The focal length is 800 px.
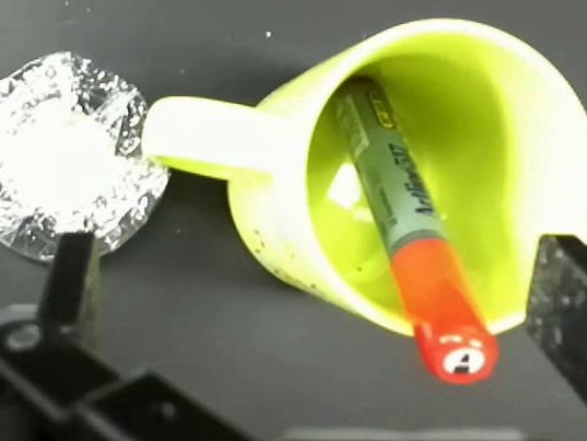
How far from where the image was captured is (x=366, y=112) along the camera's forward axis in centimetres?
26.9

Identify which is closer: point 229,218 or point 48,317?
point 48,317

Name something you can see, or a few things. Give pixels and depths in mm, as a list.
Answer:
- yellow mug (481, 142): 265 mm
- red marker (406, 219): 227 mm

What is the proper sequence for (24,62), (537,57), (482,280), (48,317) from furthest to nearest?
(24,62)
(482,280)
(537,57)
(48,317)

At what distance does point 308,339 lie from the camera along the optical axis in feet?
1.03

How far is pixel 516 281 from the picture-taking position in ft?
0.76

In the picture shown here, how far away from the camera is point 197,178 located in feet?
0.98

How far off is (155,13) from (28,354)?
8.21 inches

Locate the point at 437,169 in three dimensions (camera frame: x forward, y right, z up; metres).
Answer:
(0.295, 0.050, 0.019)

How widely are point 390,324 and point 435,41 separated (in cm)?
7.7

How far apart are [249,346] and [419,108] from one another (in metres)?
0.11

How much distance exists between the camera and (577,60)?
341mm

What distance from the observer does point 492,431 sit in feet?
1.11

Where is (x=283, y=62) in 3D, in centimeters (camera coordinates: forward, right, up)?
(30.7, -0.4, 6.0)

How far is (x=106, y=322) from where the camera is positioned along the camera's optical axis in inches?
11.52

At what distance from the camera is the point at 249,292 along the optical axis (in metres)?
0.31

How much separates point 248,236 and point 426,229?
0.256 feet

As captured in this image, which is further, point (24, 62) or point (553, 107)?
point (24, 62)
